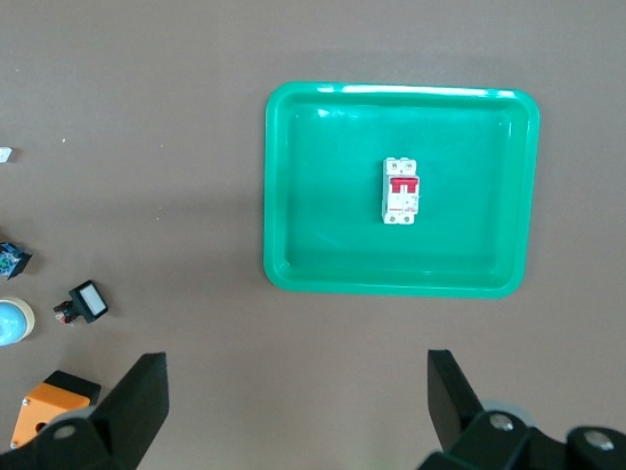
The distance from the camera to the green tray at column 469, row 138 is 0.560 m.
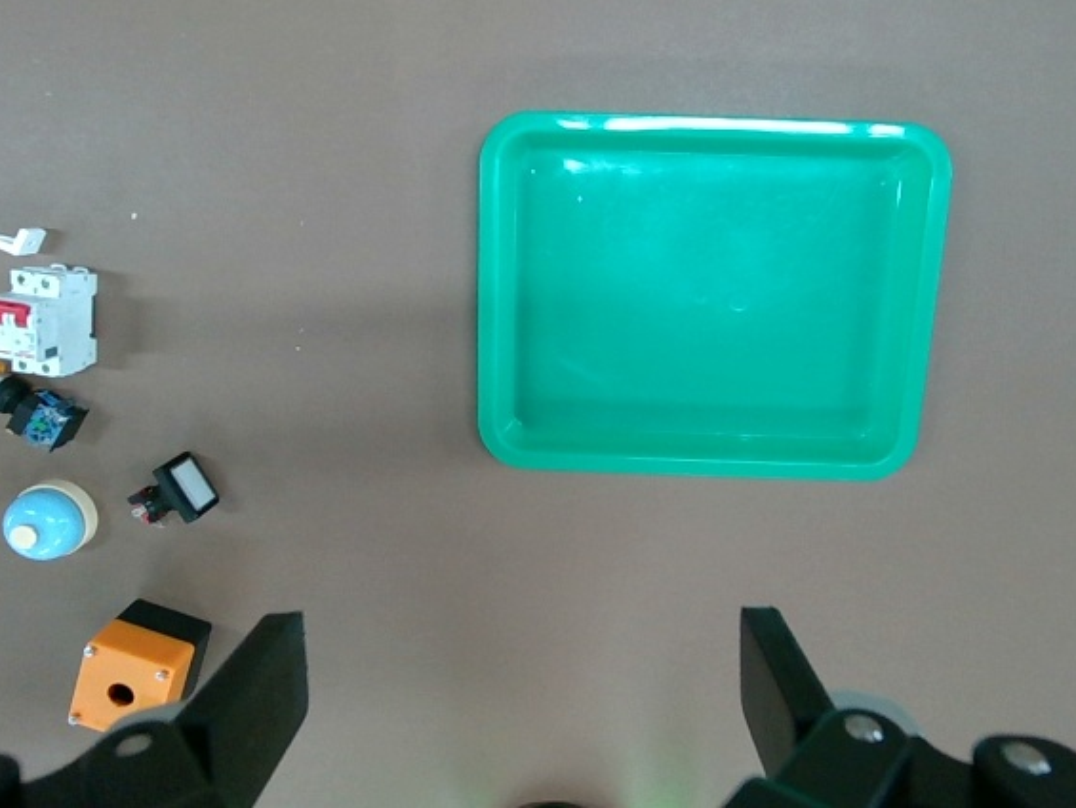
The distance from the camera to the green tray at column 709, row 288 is 0.560 m.
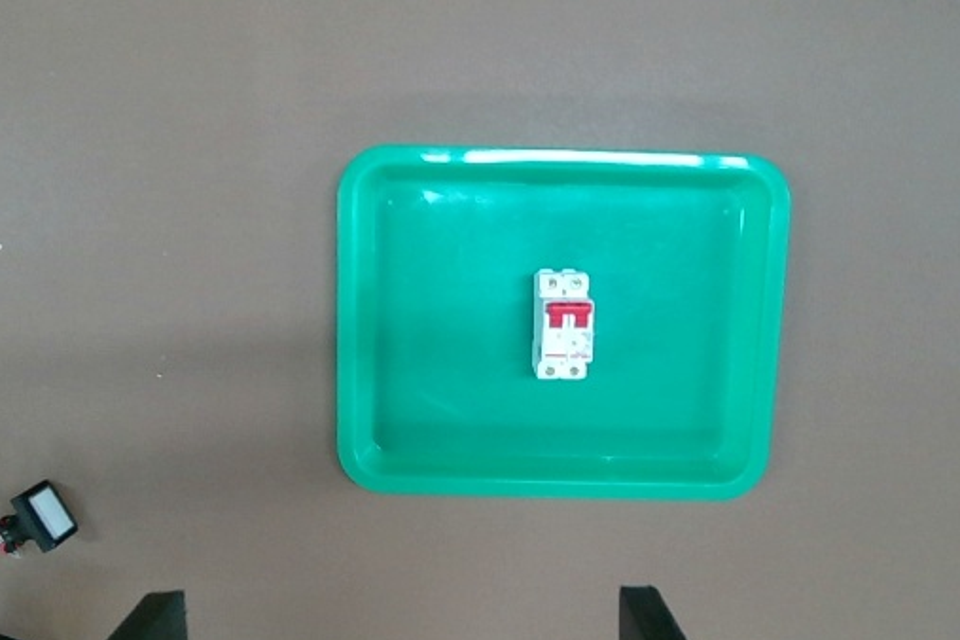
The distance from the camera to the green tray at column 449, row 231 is 0.566 m.
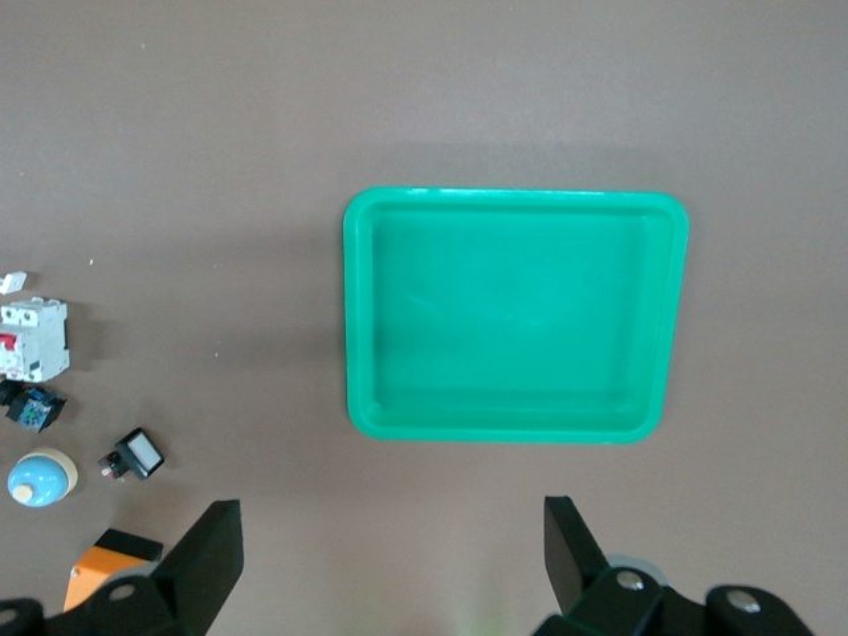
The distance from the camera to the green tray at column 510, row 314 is 0.541 m.
